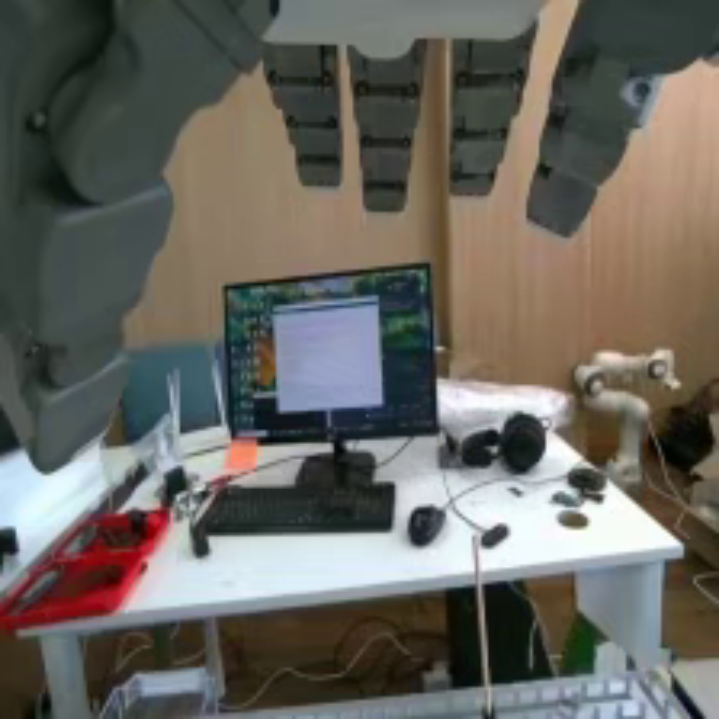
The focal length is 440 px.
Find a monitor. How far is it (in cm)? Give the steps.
Pixel: (348, 354)
Endpoints: (230, 374), (436, 365)
Size in pixels = sqrt((436 - 230)^2 + (374 - 365)^2) = 206 px
Actual size: about 53.2 cm
Distance = focal length * actual size / size in pixels = 440 * 53.2 / 206 = 113.6 cm
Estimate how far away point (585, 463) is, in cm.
106.8
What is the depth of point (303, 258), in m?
2.739
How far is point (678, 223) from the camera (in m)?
2.722
